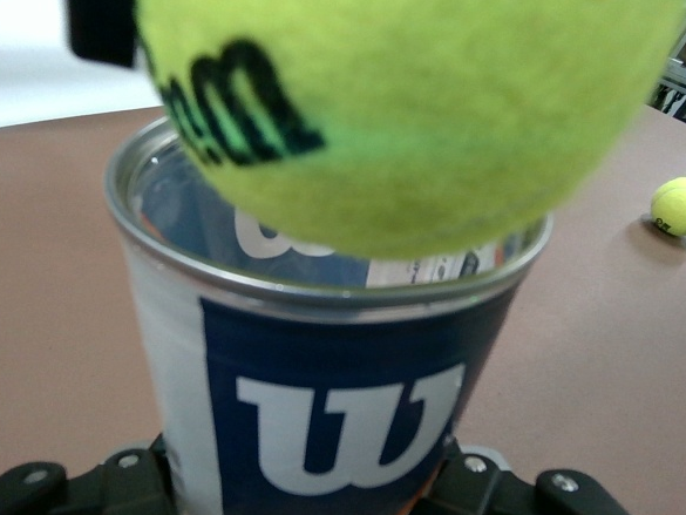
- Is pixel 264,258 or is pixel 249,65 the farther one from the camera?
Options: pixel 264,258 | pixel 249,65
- pixel 264,258
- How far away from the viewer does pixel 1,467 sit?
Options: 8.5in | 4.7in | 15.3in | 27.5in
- 8.5in
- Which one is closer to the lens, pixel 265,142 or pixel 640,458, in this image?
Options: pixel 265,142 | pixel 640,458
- pixel 265,142
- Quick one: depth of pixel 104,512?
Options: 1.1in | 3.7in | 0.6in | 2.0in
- 3.7in
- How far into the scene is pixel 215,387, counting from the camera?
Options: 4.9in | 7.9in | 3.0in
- 3.0in
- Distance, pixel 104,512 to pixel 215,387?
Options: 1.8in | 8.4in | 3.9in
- 1.8in
